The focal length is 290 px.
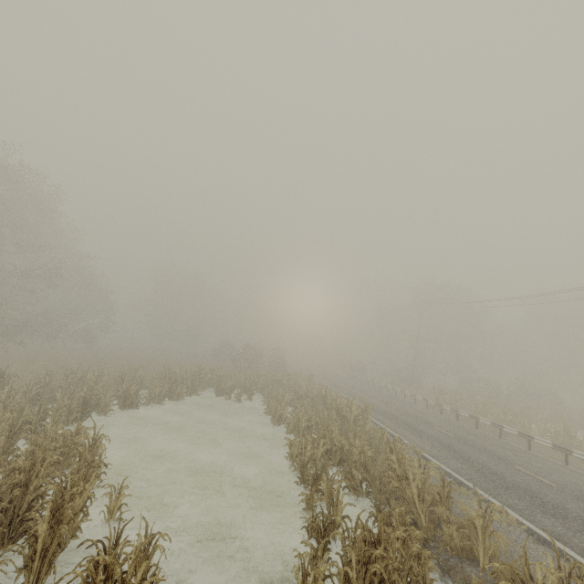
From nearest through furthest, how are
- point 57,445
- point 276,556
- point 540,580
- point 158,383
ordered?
point 540,580 → point 276,556 → point 57,445 → point 158,383

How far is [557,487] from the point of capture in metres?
11.1

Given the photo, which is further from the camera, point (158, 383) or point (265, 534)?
point (158, 383)

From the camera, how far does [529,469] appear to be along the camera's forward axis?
41.9 feet

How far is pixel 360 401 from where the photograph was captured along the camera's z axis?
25391 mm

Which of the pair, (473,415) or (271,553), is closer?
(271,553)

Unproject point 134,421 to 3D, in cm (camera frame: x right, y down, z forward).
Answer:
(-877, 719, 1627)

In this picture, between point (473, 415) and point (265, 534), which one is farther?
point (473, 415)

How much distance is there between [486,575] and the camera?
6.49 m

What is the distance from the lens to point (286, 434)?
607 inches

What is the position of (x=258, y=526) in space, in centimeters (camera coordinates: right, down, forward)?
(-97, 683, 849)

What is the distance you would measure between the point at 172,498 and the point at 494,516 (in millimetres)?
9044

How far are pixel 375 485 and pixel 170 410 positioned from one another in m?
14.1

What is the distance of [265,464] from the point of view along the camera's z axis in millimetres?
12742

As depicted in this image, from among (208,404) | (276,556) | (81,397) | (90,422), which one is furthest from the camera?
(208,404)

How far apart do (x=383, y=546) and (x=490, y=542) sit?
4.32 metres

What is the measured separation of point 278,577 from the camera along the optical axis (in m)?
6.66

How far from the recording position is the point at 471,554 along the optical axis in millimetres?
7016
